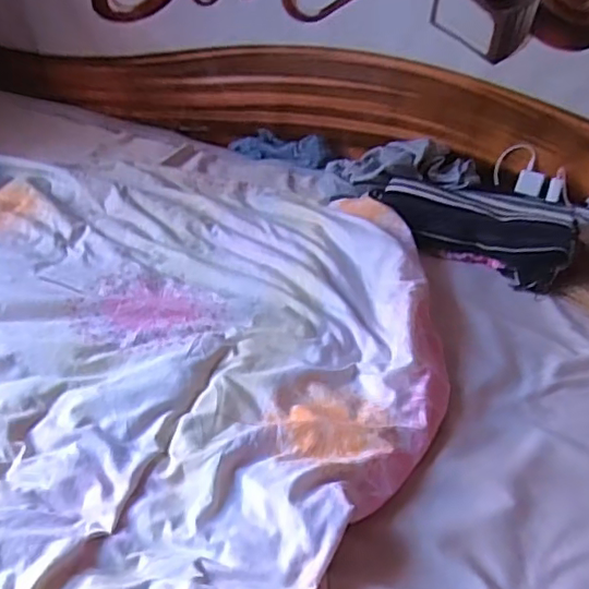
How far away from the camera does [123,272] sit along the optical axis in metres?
0.98

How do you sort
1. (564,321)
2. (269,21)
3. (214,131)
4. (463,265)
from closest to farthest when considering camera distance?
(564,321) < (463,265) < (269,21) < (214,131)

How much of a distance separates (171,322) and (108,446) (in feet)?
0.75

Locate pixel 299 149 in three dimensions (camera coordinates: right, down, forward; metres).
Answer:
(0.011, -0.329, 1.414)

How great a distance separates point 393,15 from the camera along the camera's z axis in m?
1.27

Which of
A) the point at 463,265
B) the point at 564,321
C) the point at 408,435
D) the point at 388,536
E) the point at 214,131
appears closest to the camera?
the point at 388,536

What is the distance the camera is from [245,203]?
1.23m

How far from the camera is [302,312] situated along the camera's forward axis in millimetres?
922

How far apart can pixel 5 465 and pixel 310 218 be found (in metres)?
0.65

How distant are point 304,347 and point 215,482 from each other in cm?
26.1

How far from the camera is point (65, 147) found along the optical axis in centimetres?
138.7

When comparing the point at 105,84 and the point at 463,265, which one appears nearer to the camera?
the point at 463,265

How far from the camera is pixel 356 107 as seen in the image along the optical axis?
141.0 cm

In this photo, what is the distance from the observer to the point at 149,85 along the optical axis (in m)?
1.53

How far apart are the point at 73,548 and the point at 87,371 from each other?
0.26 metres

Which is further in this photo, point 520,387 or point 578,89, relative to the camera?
point 578,89

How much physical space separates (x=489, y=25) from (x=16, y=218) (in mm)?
964

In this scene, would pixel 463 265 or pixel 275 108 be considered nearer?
pixel 463 265

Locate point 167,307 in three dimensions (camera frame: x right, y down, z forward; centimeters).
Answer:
(-18.8, 1.9, 91.8)

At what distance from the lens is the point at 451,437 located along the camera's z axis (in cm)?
79.0

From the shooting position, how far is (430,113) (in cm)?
135.7

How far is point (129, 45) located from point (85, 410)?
3.460 feet

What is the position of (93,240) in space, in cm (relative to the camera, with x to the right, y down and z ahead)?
(-34.0, -9.1, 104.9)
